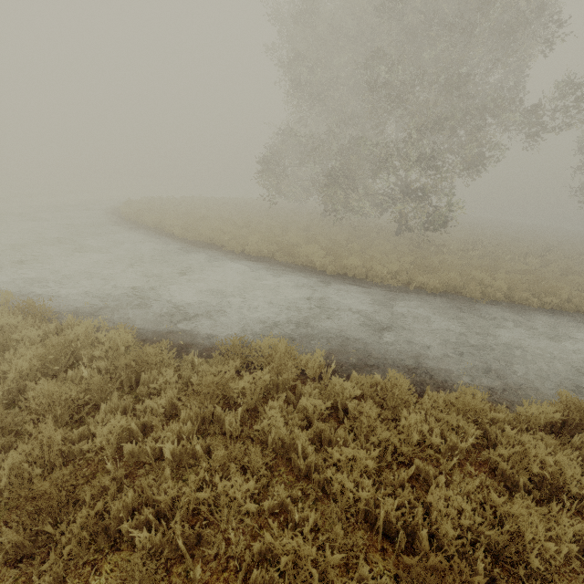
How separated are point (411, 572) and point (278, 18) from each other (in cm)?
2562

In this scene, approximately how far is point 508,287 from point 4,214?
2528 cm

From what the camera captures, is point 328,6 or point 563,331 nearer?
point 563,331

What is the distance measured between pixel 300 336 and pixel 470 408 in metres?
3.59

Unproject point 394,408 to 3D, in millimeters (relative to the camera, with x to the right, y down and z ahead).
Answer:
(1634, 1852, 4648)

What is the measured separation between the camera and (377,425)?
4113mm

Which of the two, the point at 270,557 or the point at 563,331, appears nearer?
the point at 270,557

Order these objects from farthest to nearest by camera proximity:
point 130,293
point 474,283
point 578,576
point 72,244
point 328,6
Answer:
point 328,6
point 72,244
point 474,283
point 130,293
point 578,576

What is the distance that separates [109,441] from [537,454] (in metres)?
5.16

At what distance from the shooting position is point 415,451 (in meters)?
3.93

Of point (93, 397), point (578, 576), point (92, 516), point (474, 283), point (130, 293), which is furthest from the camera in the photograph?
point (474, 283)

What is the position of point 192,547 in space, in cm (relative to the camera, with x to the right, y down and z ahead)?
(-95, 244, 279)

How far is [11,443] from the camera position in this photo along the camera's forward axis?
11.1 feet

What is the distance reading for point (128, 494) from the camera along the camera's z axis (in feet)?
9.94

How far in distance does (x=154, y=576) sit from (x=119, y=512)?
2.07ft

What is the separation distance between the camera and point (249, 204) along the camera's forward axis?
2980 cm

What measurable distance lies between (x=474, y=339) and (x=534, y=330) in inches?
100

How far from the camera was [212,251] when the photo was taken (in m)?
13.0

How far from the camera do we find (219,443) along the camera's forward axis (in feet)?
11.6

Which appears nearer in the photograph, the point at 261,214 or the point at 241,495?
the point at 241,495

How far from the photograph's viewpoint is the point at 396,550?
2799mm

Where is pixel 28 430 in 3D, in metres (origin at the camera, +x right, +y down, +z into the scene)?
(-2.91, 1.53, 3.23)
